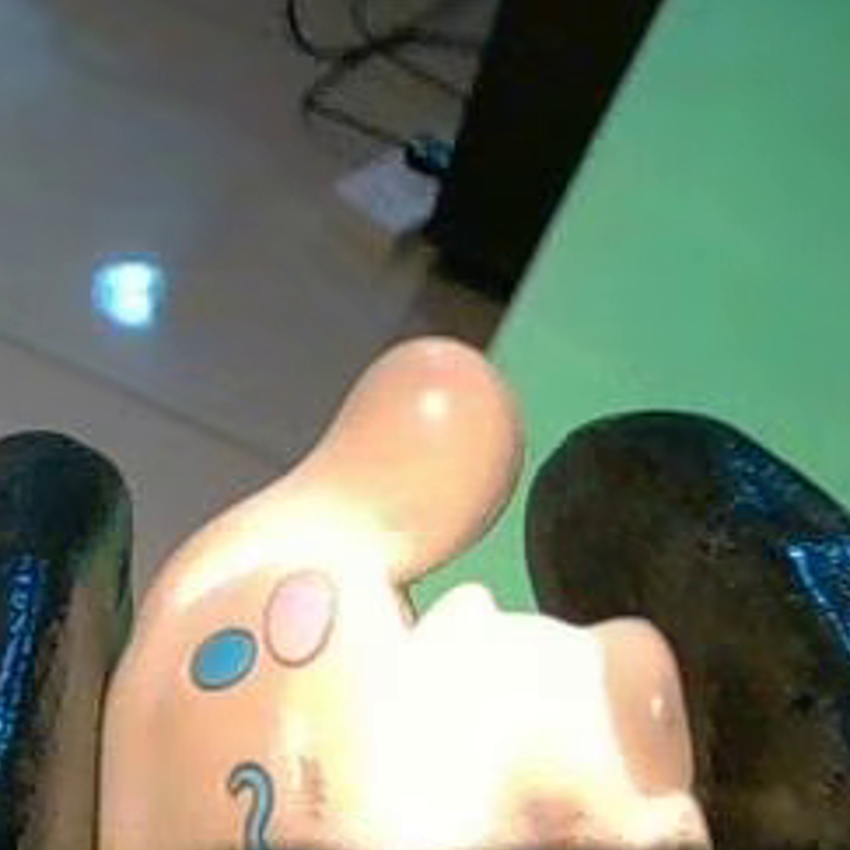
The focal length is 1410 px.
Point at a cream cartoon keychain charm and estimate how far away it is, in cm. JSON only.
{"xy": [365, 795], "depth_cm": 7.3}
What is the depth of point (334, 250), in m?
1.142
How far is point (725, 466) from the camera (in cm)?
8.2
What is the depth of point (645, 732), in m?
0.073
